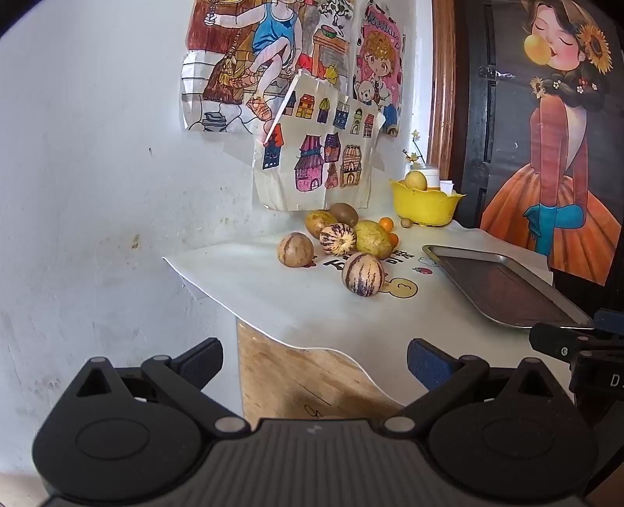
I'd like to know which is nearer the camera: the small brown fruit at x=295, y=250 or the brown striped melon at x=362, y=273.
The brown striped melon
Grasp planning: width of the brown striped melon at x=362, y=273?
49 mm
Judging by the image, how wide do you think the small brown fruit at x=295, y=250 is?
47 mm
distance from camera to the yellow bowl?
686 mm
